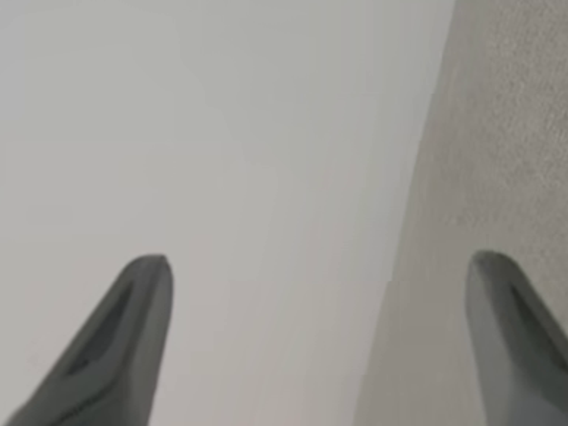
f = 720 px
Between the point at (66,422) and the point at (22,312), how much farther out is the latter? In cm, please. 66.9
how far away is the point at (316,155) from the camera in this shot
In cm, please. 66.6
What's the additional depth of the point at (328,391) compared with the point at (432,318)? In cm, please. 45.0
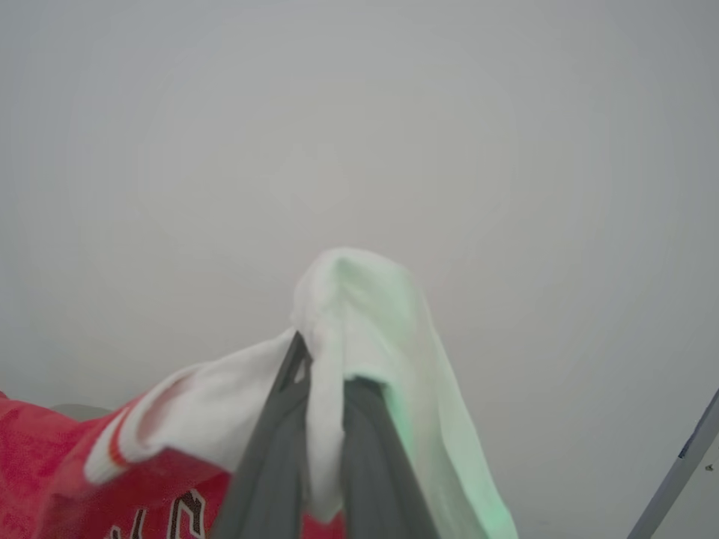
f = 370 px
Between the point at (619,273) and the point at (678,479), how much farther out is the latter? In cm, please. 12.2
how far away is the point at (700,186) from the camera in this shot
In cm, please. 39.4
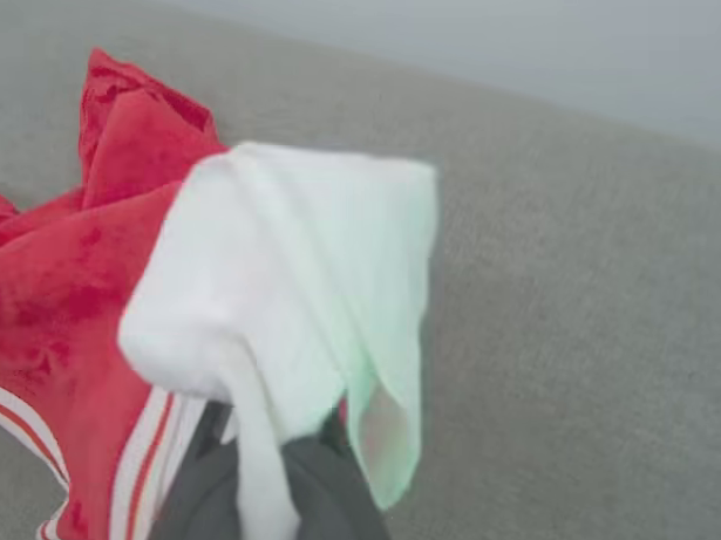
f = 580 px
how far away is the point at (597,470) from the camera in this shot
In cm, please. 27.0
